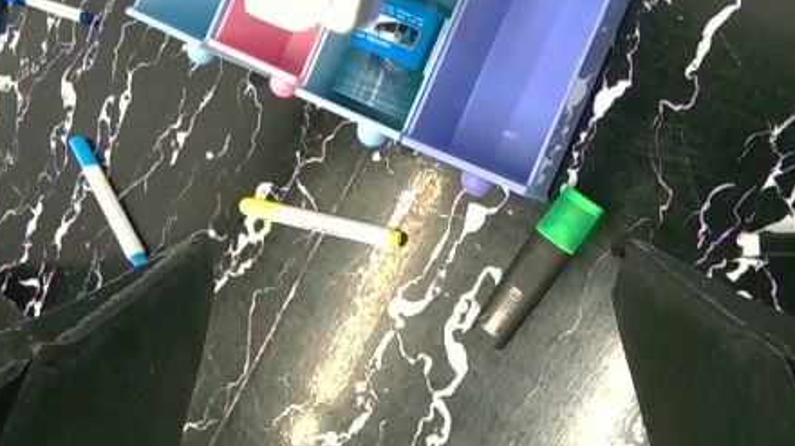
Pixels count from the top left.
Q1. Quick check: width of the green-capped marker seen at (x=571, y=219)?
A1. Roughly 2.5 centimeters.

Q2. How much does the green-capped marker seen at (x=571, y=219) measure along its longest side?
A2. About 9.9 centimeters, I think.

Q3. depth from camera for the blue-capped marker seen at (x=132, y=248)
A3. Its depth is about 53.6 centimeters.

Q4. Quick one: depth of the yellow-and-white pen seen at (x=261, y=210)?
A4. About 50.1 centimeters from the camera.

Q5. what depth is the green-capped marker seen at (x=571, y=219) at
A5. Approximately 41.1 centimeters.

